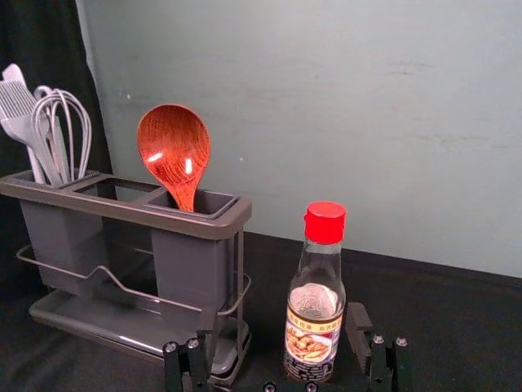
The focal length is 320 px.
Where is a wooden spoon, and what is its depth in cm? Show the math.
Position in the image: (173, 150)
Edges: (173, 104), (173, 198)
Apparent size = 198 − 104 = 94 px
Physical size ≈ 7.8 cm
Depth = focal length × physical size / apparent size = 320 × 7.8 / 94 = 26.6 cm
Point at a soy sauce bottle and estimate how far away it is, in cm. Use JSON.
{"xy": [314, 314], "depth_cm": 24.4}
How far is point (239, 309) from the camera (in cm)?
28.3
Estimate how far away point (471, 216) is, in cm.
72.8
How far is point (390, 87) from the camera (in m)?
0.683
